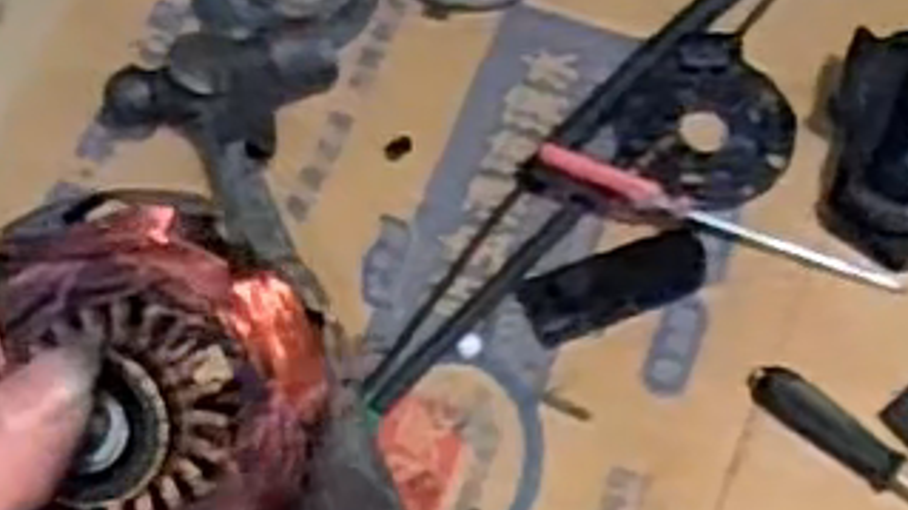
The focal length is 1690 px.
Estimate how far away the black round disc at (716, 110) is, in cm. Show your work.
Opposite edges: (740, 38), (638, 174)
Actual size ≈ 9.2 cm
Size in the image = √((740 - 638)² + (174 - 38)²) = 170 px
Depth = focal length · actual size / size in the image = 1690 · 9.2 / 170 = 91.5 cm
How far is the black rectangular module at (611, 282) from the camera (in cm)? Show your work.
Opposite edges: (525, 318), (707, 249)
Actual size ≈ 10.1 cm
Size in the image = √((707 - 525)² + (318 - 249)²) = 195 px
Depth = focal length · actual size / size in the image = 1690 · 10.1 / 195 = 87.5 cm
